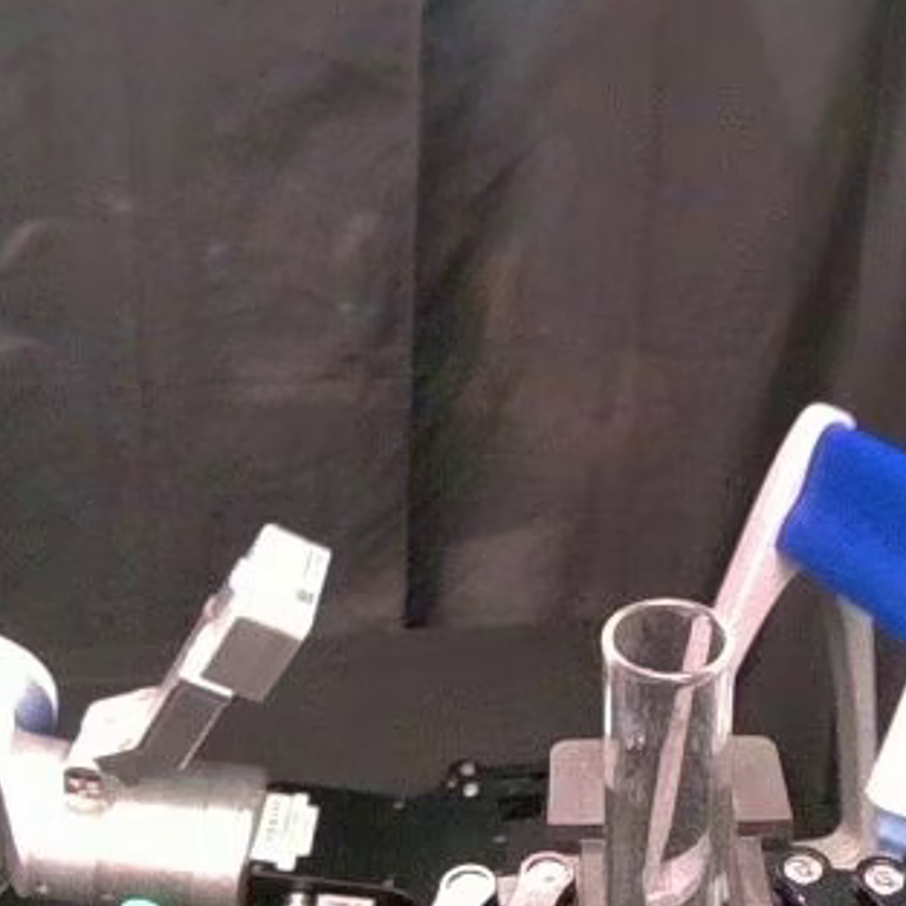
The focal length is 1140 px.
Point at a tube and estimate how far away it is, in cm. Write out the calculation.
Pixel: (667, 646)
Opposite edges: (606, 804), (730, 804)
Size in the image = 730 − 606 = 124 px
True size ≈ 1.5 cm
Depth = focal length × true size / size in the image = 1140 × 1.5 / 124 = 13.8 cm
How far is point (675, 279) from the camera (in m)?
0.90
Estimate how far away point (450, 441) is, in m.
0.88
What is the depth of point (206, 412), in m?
0.80
